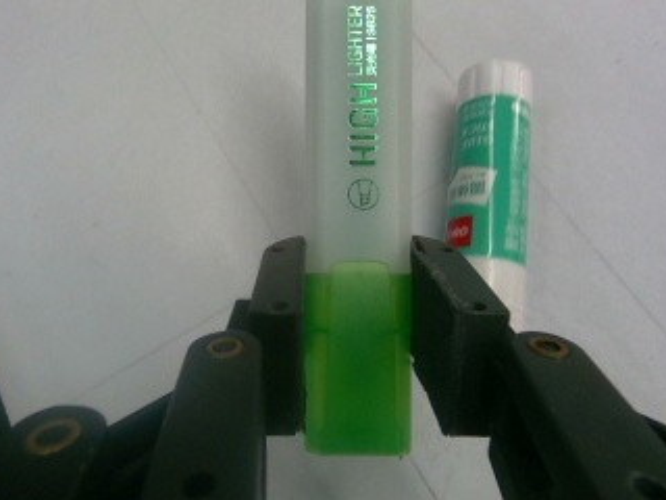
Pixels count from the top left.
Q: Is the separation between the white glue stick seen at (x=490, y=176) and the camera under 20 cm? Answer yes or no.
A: Yes
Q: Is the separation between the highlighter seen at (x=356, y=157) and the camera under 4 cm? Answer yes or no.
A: No
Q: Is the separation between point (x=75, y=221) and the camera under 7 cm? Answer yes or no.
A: No
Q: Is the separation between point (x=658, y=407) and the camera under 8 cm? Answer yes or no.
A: No
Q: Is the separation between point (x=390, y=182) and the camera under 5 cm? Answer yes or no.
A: No
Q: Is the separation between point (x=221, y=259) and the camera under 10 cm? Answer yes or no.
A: No
